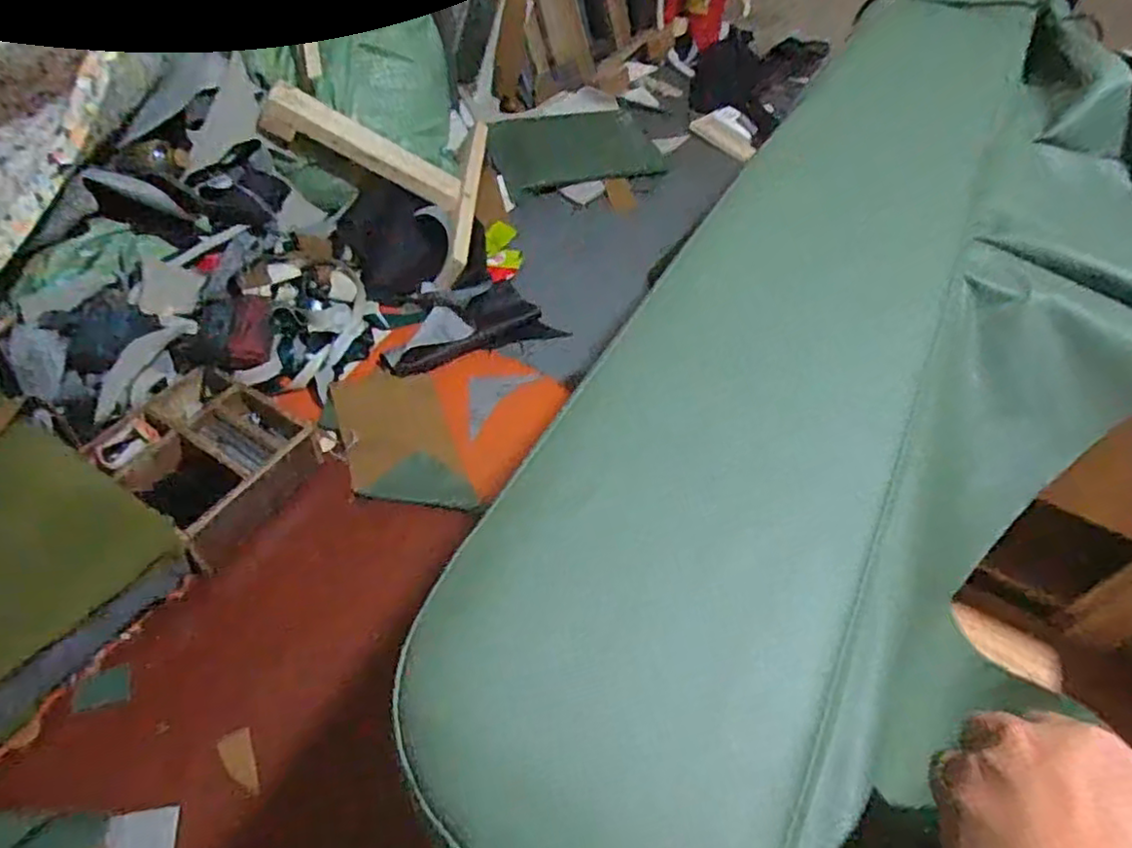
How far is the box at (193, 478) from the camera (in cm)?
92.5
